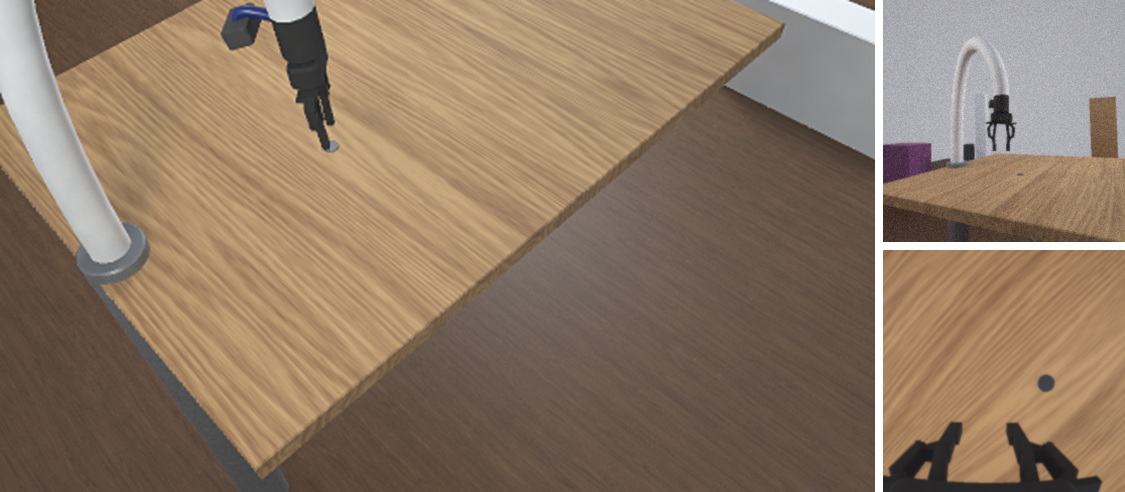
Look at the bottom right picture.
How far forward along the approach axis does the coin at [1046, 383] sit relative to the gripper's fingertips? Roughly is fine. 8 cm along the approach axis.
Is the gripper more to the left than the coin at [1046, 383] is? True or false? True.
